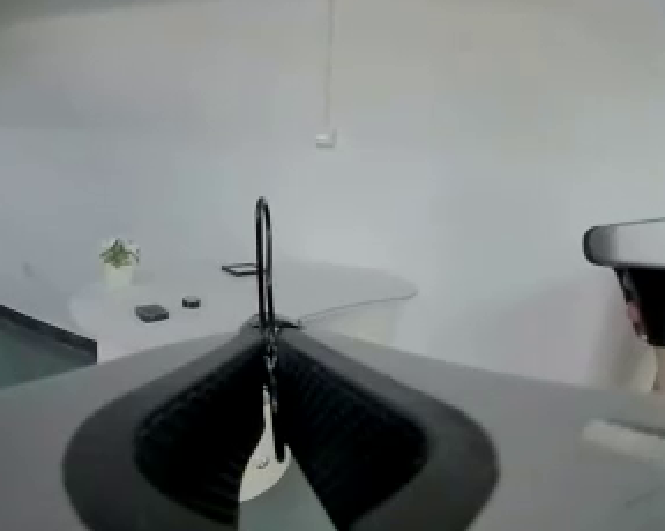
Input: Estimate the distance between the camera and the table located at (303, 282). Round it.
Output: 1.3 metres.
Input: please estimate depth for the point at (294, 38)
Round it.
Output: 1.4 metres.
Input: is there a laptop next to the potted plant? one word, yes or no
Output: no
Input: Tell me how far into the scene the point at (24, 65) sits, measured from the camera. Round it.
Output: 1.5 metres.
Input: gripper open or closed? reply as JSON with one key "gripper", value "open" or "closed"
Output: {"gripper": "closed"}
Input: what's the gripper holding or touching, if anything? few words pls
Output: a thin, dark, shiny looped object
